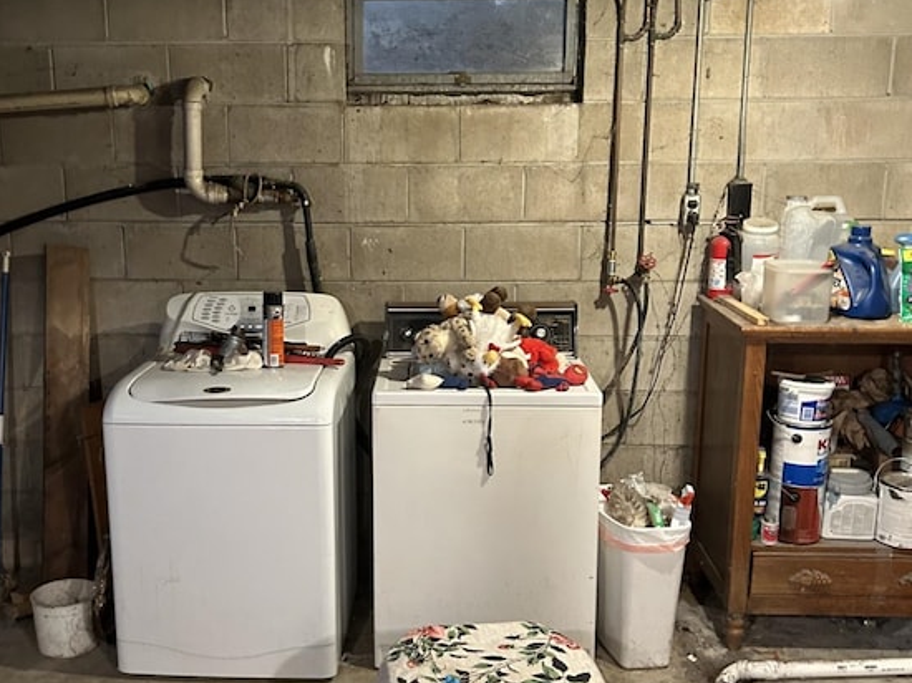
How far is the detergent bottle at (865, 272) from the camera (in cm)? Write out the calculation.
Edges: (859, 224), (861, 320)
Physical size ~ 26.1 cm
Size in the image = sqrt((861 - 859)**2 + (320 - 224)**2) = 96 px
Focal length ~ 1040 px
Depth = focal length * physical size / size in the image = 1040 * 26.1 / 96 = 282.8 cm
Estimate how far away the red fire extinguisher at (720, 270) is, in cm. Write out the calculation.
Edges: (720, 233), (716, 298)
Physical size ~ 20.1 cm
Size in the image = sqrt((720 - 716)**2 + (298 - 233)**2) = 65 px
Depth = focal length * physical size / size in the image = 1040 * 20.1 / 65 = 321.6 cm
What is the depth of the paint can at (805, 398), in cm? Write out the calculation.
Edges: (776, 401), (831, 401)
Physical size ~ 15.0 cm
Size in the image = 831 - 776 = 55 px
Depth = focal length * physical size / size in the image = 1040 * 15.0 / 55 = 283.6 cm
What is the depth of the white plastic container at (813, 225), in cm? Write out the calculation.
Edges: (779, 229), (847, 229)
Physical size ~ 20.2 cm
Size in the image = 847 - 779 = 68 px
Depth = focal length * physical size / size in the image = 1040 * 20.2 / 68 = 308.9 cm
